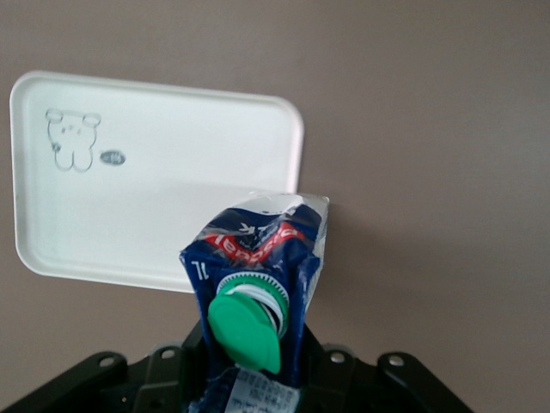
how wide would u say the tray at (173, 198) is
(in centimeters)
The physical width of the tray at (173, 198) comes out to 25.7 centimeters.
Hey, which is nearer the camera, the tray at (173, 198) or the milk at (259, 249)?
Between the tray at (173, 198) and the milk at (259, 249), the one closer to the camera is the milk.
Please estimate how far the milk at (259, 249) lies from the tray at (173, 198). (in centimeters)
The straight-line distance between the milk at (259, 249) and the tray at (173, 198) is 24.3 centimeters.
